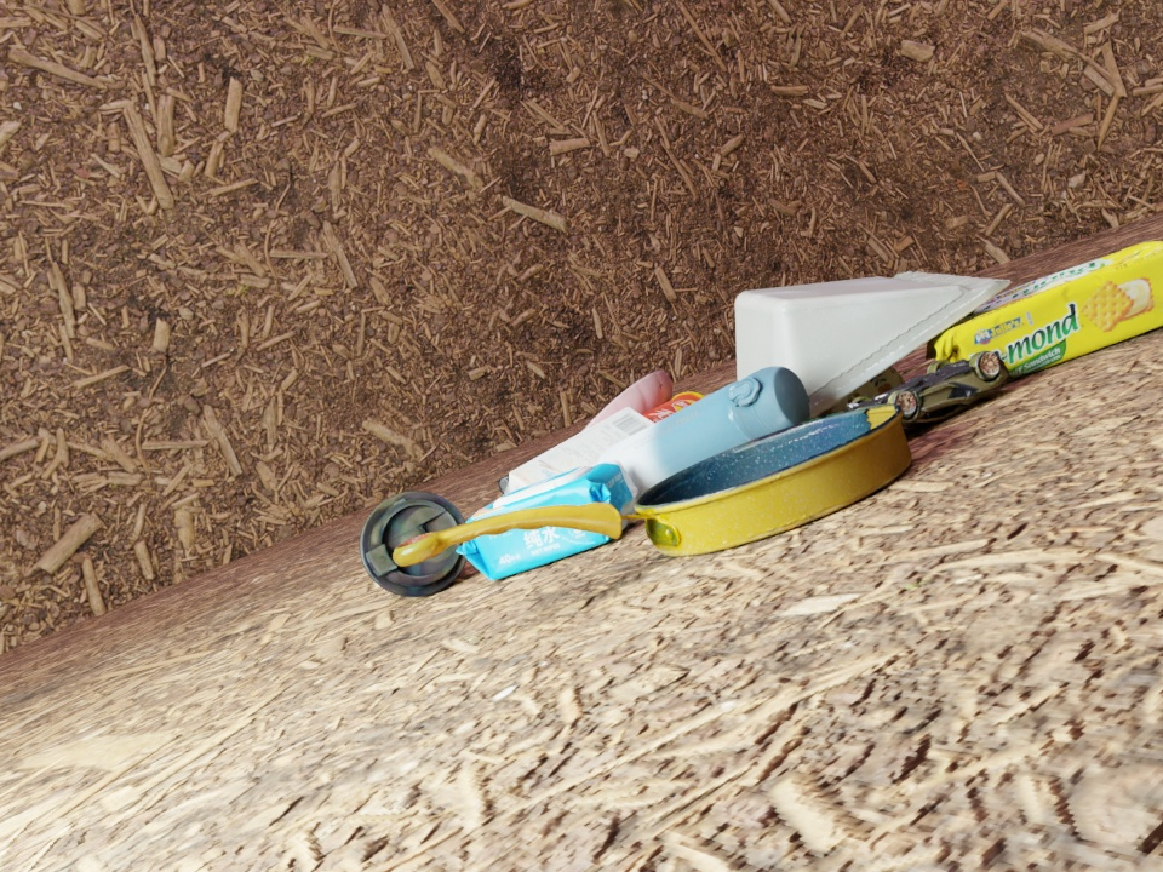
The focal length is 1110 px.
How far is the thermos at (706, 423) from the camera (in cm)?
95.1
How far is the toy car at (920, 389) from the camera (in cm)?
89.8
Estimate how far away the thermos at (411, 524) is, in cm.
101.1
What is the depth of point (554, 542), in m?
0.898
